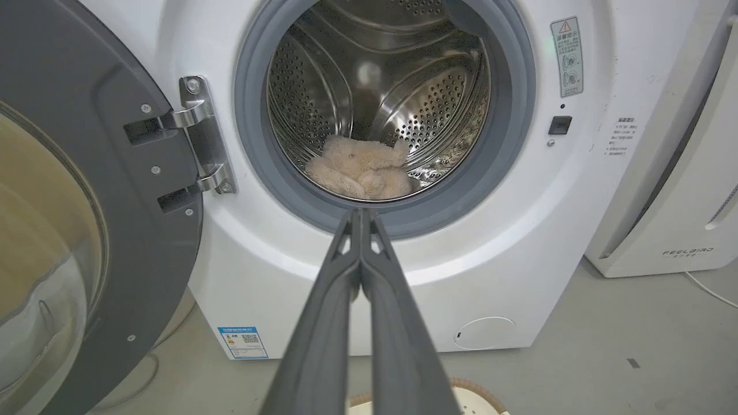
Q: Camera distance of the spot at pixel (536, 396) (mm)? No need to be exact.
A: about 520 mm
Q: Estimate depth: the plush toy @ (360, 170). [mm] No need to be exact.
A: about 515 mm
Q: Which is at less depth: the spot at pixel (161, 36) or the spot at pixel (134, 349)?
A: the spot at pixel (161, 36)
Q: depth of the spot at pixel (72, 55)
[mm] No need to be exact.
A: about 201 mm
Q: Work out how far the spot at pixel (543, 300) is from the camera's viewpoint. [mm] No need to be exact.
A: about 487 mm
Q: Which is nearer to us in this shot, the spot at pixel (98, 72) or the spot at pixel (100, 236)?
A: the spot at pixel (98, 72)
Q: Determine the distance from the spot at pixel (72, 55) to the plush toy @ (360, 170). [mm] No need to be exact.
A: about 383 mm
